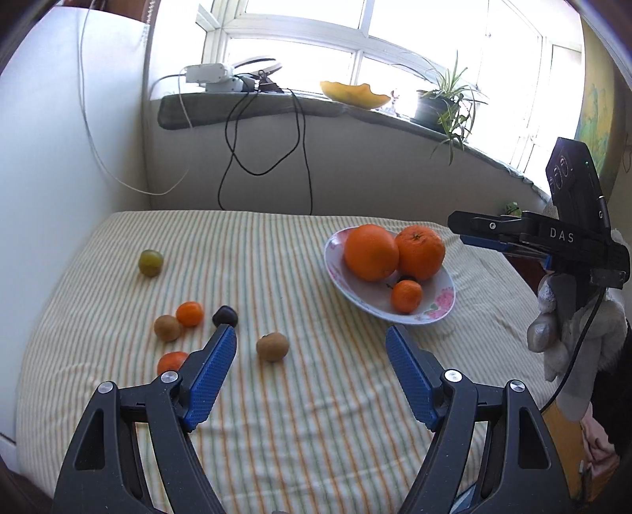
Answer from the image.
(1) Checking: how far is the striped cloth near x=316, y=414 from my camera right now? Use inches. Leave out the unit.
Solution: 6.6
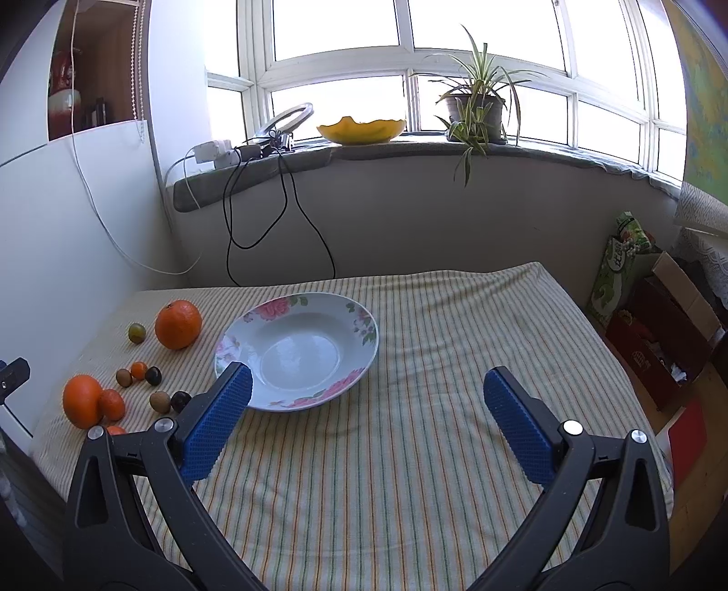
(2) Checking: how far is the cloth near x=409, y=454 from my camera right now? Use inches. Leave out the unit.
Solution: 7.5
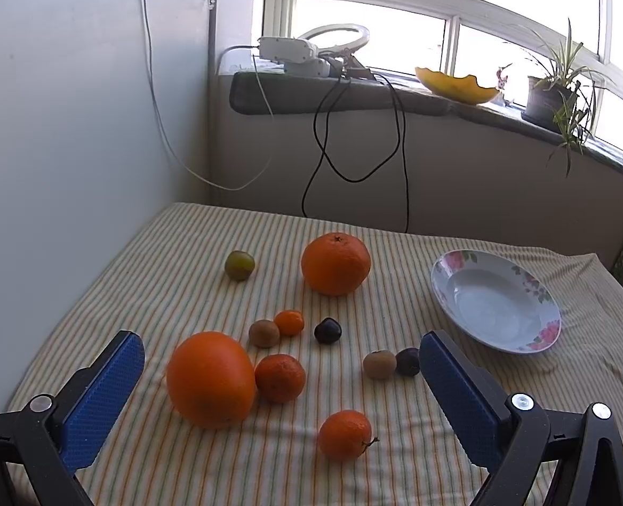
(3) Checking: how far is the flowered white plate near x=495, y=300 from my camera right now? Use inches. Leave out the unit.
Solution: 14.1
